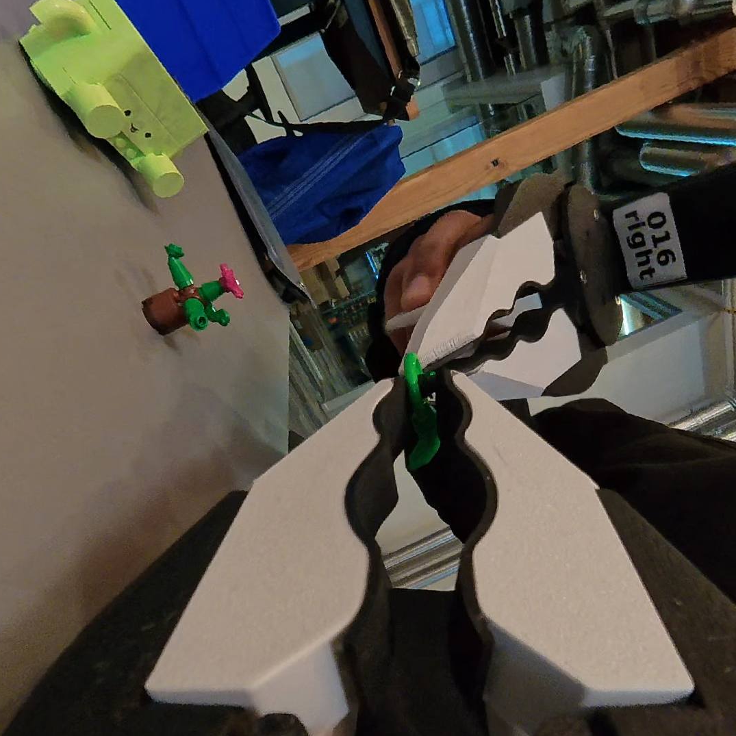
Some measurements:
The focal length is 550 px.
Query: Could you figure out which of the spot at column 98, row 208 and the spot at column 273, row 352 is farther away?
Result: spot at column 273, row 352
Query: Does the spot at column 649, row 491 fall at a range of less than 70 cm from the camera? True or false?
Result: True
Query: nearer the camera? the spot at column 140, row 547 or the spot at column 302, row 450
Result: spot at column 302, row 450
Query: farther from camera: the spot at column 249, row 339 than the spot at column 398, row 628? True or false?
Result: True
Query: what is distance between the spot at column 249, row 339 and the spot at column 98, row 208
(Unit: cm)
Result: 14.4
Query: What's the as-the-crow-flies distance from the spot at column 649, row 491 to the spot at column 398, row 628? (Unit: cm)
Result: 18.4
